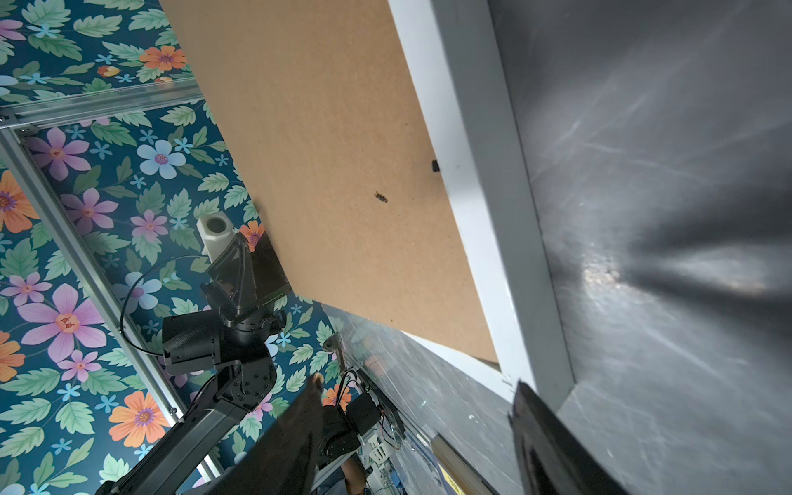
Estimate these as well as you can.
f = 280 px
The gripper-frame move from the fingertips to the brown backing board at 301,66 is 57 mm to the left, 98 mm up and 107 mm forward.
